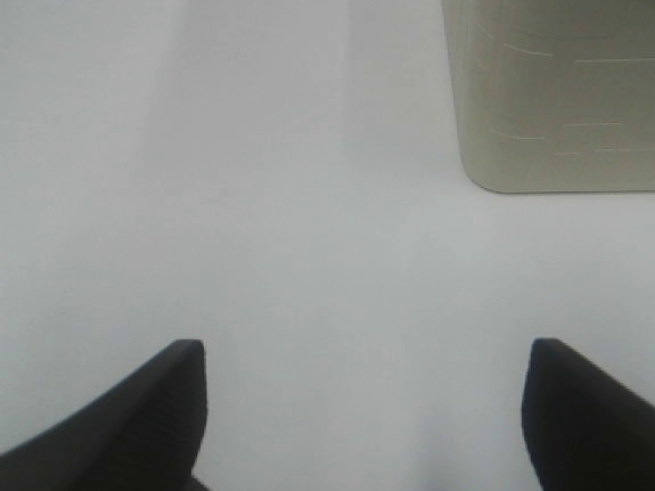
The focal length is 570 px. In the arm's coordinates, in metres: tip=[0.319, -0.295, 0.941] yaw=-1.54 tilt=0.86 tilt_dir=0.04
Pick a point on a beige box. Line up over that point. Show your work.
Beige box: at (581, 81)
Spot straight below the gripper: (355, 480)
Gap right in the picture ≈ 0.121 m
Gap up in the picture ≈ 0.191 m
Picture right, in the arm's axes = (cos(yaw), sin(yaw)) = (cos(-1.54), sin(-1.54)) = (0.031, -1.000)
Picture up, in the arm's axes = (-sin(yaw), cos(yaw)) = (1.000, 0.031)
Move = gap right × picture right + gap up × picture up = 0.121 × (0.031, -1.000) + 0.191 × (1.000, 0.031) = (0.195, -0.115) m
Goal = tip + move = (0.319, -0.295) + (0.195, -0.115) = (0.514, -0.410) m
Length of the move = √(0.195² + (-0.115)²) = 0.226 m
Lined up before the move (within 0.02 m)? 0.226 ≥ 0.02, so no
